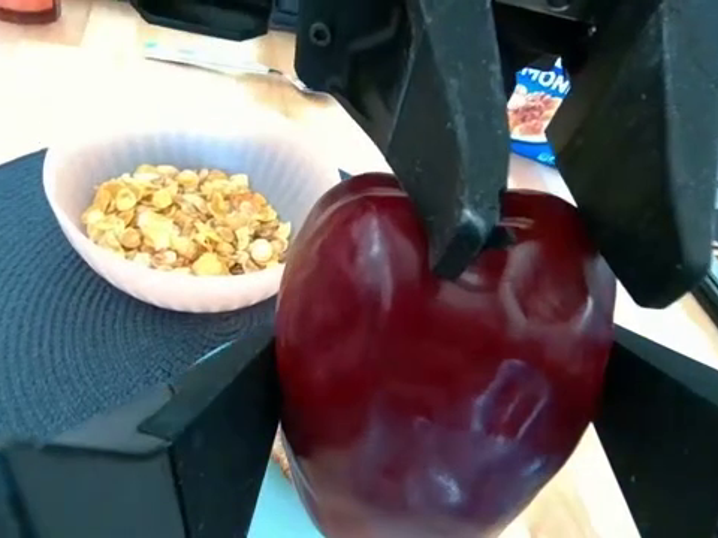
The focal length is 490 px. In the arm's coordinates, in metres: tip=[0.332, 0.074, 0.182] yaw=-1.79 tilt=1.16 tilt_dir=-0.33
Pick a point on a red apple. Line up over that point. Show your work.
Red apple: at (443, 372)
Spot straight below the gripper: (419, 346)
Error right in the picture ≈ -0.005 m, ignoring height (the point only appears right of the landing spot because of the viewpoint)
Error up in the picture ≈ -0.022 m
Picture right, in the arm's axes = (cos(yaw), sin(yaw)) = (cos(-1.79), sin(-1.79)) = (-0.217, -0.976)
Picture up, in the arm's axes = (-sin(yaw), cos(yaw)) = (0.976, -0.217)
Move = error right · picture right + error up · picture up = -0.005 · (-0.217, -0.976) + (-0.022) · (0.976, -0.217) = (-0.020, 0.010) m
Target = tip + move = (0.332, 0.074) + (-0.020, 0.010) = (0.312, 0.084) m
Distance to move = √((-0.020)² + 0.010²) = 0.022 m
Lined up already (within 0.02 m)? 0.022 ≥ 0.02, so no
